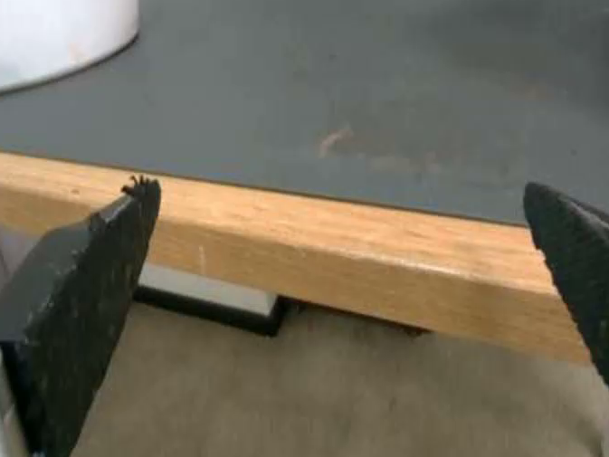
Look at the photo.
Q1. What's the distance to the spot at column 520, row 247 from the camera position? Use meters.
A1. approximately 0.172 meters

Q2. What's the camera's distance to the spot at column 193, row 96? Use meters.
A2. approximately 0.302 meters

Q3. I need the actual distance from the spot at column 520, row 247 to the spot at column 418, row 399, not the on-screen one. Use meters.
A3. approximately 0.975 meters

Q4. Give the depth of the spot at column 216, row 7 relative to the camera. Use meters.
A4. approximately 0.479 meters

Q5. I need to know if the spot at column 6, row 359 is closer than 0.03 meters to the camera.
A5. no

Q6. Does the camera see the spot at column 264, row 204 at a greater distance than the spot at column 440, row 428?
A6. no

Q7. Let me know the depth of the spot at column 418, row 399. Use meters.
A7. approximately 1.080 meters

